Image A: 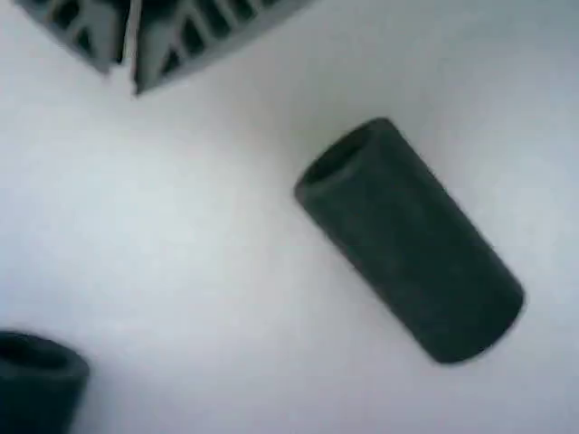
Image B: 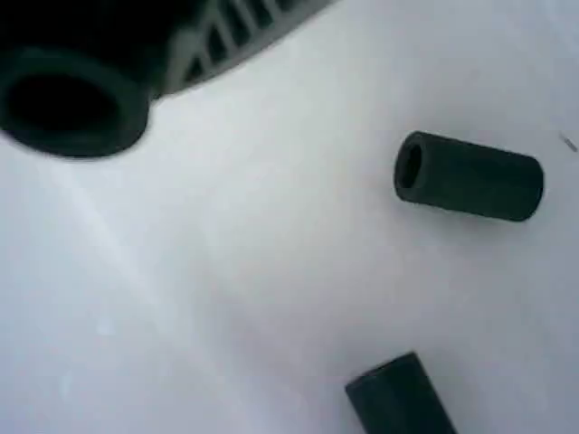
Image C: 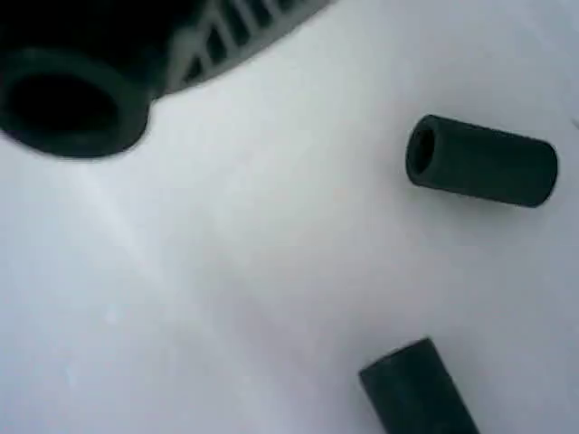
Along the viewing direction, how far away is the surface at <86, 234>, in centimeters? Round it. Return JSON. {"answer_cm": 9}
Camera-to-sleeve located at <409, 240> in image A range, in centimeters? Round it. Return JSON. {"answer_cm": 6}
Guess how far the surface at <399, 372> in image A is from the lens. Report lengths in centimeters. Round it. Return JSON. {"answer_cm": 8}
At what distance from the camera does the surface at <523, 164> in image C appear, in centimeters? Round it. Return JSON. {"answer_cm": 11}
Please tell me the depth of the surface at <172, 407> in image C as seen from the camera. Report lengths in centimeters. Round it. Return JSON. {"answer_cm": 9}
